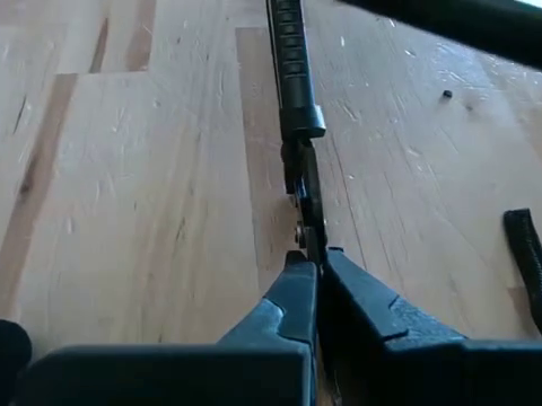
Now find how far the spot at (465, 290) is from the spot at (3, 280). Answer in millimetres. 138 mm
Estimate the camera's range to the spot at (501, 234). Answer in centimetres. 12.3 cm
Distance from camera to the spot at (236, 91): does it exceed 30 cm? no
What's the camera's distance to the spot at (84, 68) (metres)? 0.153 m
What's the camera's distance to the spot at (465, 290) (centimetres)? 11.1 cm
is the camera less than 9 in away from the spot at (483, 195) yes
